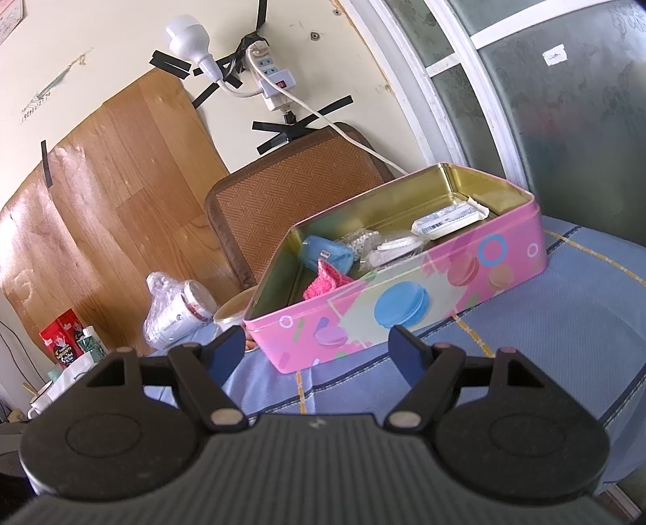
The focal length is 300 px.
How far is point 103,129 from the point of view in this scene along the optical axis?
0.50m

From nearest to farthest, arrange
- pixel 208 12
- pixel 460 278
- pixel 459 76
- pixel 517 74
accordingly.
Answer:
pixel 460 278
pixel 517 74
pixel 459 76
pixel 208 12

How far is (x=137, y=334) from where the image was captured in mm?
632

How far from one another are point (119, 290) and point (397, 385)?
0.66 m

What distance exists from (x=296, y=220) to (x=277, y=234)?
45 mm

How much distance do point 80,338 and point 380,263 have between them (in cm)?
63.8

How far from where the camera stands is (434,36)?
0.42m

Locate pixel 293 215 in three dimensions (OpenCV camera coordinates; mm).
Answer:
(-43, -85, 583)

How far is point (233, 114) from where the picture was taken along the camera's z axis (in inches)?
22.09

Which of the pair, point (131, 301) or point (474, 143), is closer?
point (474, 143)

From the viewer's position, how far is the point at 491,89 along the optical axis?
345 mm

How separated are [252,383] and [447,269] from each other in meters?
0.23

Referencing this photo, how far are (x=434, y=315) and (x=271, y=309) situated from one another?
0.609 feet

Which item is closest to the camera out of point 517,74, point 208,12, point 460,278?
point 460,278

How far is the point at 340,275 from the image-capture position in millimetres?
301

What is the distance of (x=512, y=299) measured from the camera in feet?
0.72

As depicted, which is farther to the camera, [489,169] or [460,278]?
[489,169]

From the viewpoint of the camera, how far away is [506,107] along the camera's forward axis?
0.35 m

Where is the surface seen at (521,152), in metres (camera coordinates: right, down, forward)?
(0.330, -0.170, 0.378)

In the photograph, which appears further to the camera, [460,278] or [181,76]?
[181,76]

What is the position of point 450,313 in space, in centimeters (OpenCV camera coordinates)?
(11.9, 4.9, 24.4)

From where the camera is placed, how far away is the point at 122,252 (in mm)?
583

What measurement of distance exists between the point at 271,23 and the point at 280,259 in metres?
0.54
